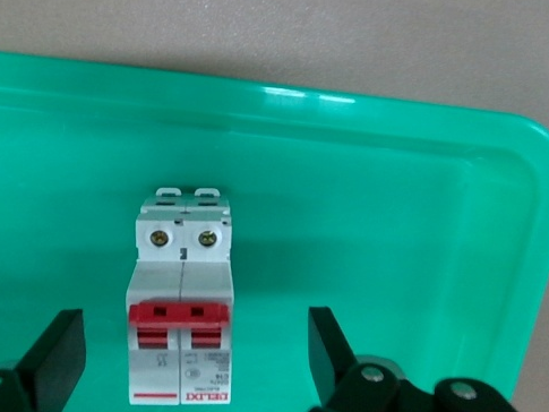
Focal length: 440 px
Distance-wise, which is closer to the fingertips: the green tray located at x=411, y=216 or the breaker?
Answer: breaker
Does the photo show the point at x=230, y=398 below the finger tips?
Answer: yes
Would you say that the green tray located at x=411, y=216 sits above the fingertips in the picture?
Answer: yes
